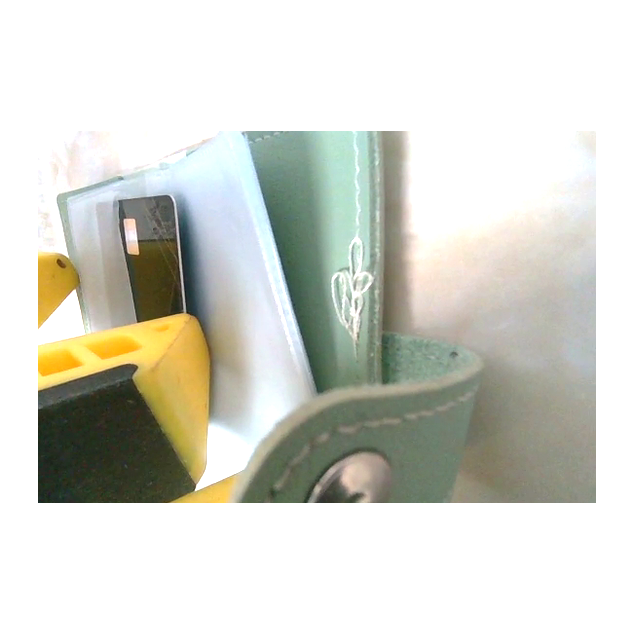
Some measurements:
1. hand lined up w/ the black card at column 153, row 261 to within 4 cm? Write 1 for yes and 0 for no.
0
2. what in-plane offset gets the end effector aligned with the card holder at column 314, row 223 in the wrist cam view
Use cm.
0.5 cm right / 5.9 cm up.
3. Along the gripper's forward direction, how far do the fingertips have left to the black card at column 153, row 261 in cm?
Around 4.0 cm.
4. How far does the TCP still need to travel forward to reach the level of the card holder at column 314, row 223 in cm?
Around 0.7 cm.
